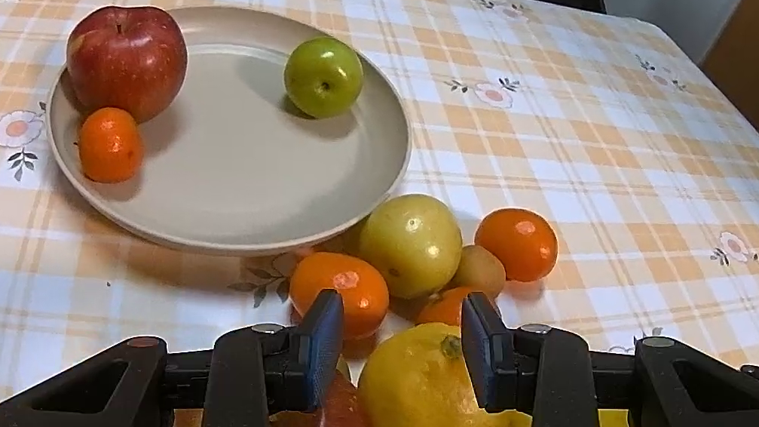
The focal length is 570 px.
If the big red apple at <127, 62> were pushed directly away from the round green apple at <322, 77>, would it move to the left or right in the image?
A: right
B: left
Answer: B
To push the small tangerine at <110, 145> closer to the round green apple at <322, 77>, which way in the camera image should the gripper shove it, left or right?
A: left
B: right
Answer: B
